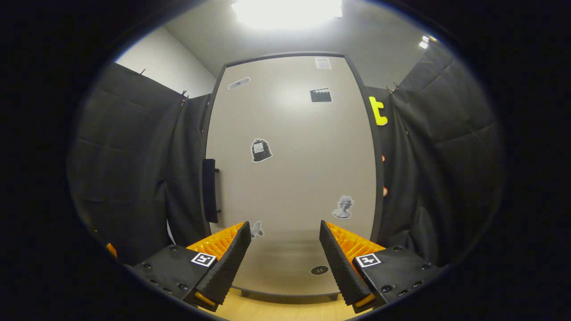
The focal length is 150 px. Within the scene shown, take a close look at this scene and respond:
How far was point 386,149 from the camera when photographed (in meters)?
0.822

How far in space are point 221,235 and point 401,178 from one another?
3.254 ft

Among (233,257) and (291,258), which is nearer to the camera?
(233,257)

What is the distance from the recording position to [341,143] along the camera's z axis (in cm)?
25.5

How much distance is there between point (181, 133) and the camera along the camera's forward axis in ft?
2.712

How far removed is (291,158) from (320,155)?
5.6 centimetres

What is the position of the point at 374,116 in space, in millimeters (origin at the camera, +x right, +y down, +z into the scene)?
(191, -117, 250)

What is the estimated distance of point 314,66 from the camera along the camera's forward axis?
28.3 cm

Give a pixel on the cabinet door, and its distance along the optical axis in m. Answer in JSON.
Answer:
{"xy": [290, 174], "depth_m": 0.257}

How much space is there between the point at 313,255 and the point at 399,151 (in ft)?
2.861

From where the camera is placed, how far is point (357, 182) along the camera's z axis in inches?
9.62

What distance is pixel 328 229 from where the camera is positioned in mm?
120

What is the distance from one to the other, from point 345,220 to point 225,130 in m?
0.322

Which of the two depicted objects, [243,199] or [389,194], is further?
[389,194]

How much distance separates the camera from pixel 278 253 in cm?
23.6

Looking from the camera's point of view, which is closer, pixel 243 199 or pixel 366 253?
pixel 366 253

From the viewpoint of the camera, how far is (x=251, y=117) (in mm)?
275

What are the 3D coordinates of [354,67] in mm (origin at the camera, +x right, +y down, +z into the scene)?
(190, -303, 269)
